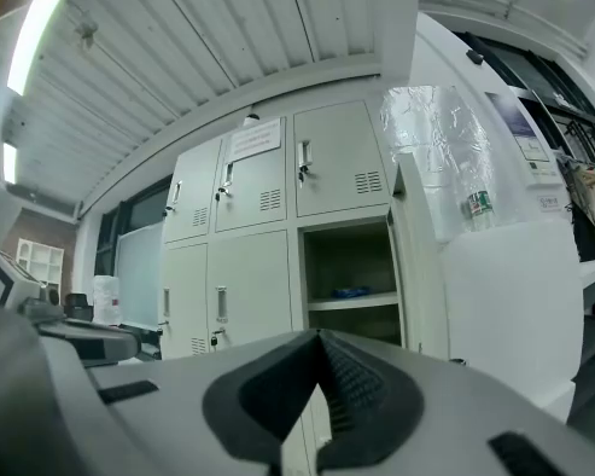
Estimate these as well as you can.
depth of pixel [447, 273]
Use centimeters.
30.8 cm.
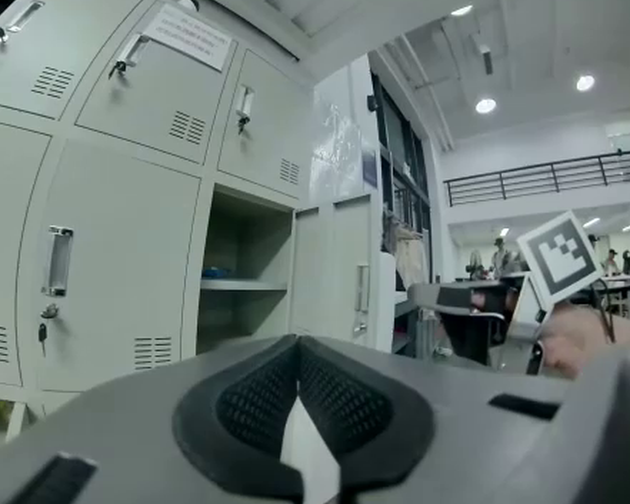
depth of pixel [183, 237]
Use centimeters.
36.6 cm.
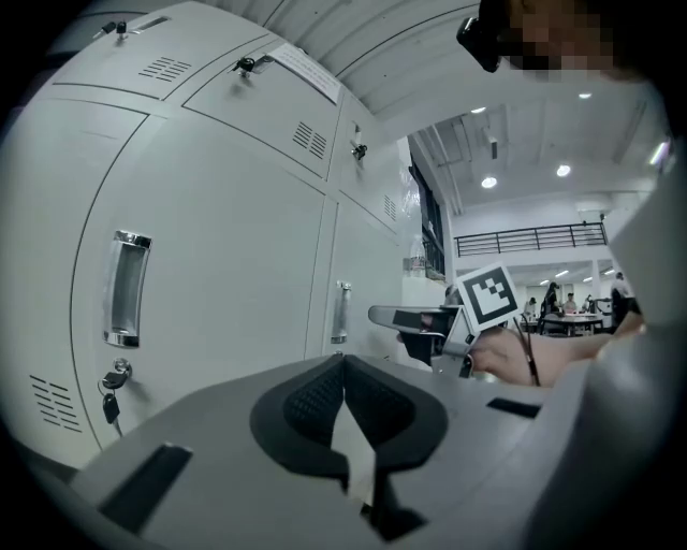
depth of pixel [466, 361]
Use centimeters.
16.1 cm.
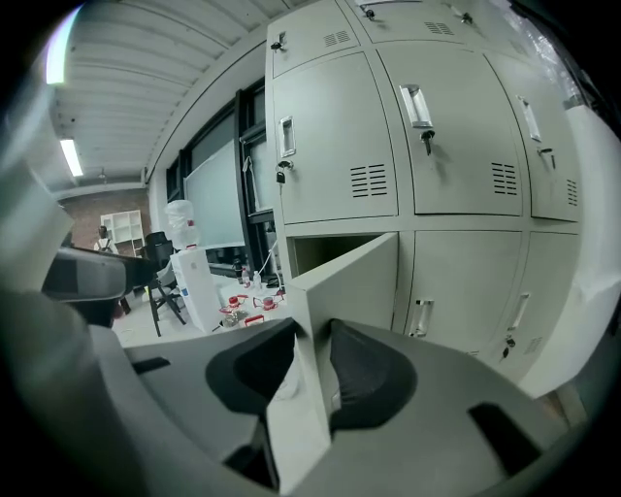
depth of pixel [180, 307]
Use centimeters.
175.8 cm.
